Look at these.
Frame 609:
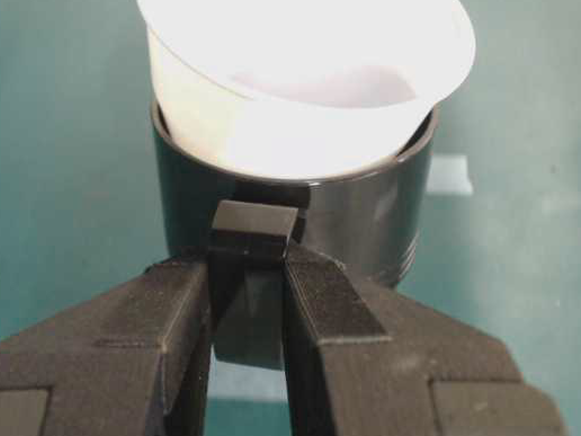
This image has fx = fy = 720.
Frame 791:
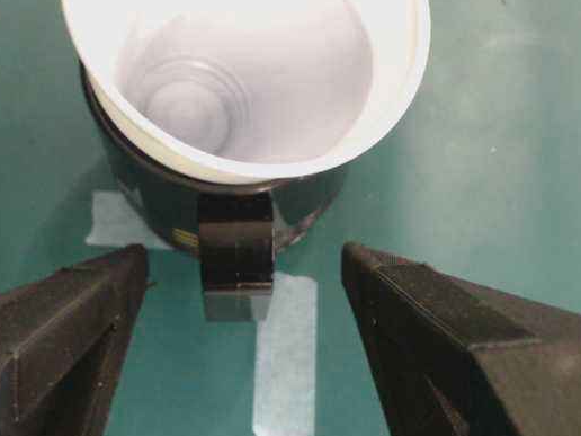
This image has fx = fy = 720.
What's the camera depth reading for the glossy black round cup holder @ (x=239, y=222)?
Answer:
The depth is 6.4 inches.
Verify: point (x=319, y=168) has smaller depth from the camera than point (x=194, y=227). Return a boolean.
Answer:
True
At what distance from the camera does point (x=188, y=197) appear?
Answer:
I'd say 6.6 inches.
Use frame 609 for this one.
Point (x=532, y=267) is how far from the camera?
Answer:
Around 10.6 inches.
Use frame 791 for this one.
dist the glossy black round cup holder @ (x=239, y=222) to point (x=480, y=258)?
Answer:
3.9 inches
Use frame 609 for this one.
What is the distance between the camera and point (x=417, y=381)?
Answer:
Close to 3.2 inches.
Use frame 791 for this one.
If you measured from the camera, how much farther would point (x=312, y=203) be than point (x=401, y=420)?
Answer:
By about 2.4 inches.
